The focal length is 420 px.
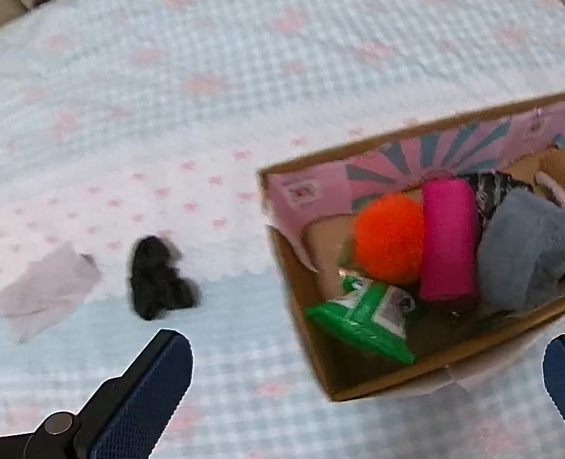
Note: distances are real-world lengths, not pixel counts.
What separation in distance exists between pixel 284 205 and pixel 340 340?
0.110 m

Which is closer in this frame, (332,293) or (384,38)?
(332,293)

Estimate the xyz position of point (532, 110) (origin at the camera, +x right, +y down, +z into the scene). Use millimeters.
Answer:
(210, -103, 302)

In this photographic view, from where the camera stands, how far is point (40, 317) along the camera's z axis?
1.275 ft

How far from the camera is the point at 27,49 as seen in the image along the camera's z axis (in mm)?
534

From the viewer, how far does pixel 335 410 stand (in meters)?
0.316

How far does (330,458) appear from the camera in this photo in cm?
30.0

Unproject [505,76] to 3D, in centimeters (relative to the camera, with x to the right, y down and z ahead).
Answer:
(25.2, -18.0, 41.4)

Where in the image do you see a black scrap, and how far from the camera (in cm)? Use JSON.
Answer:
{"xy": [158, 279], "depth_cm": 36.8}

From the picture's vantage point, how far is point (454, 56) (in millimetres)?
432

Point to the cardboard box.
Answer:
(495, 337)

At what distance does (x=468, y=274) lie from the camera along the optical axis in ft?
0.920

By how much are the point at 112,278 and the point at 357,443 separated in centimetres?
27.1

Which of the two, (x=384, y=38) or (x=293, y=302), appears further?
(x=384, y=38)

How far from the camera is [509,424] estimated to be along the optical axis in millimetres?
280

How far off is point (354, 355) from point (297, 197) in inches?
5.15

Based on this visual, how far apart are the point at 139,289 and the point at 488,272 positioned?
291 mm

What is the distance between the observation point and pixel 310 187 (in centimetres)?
32.8
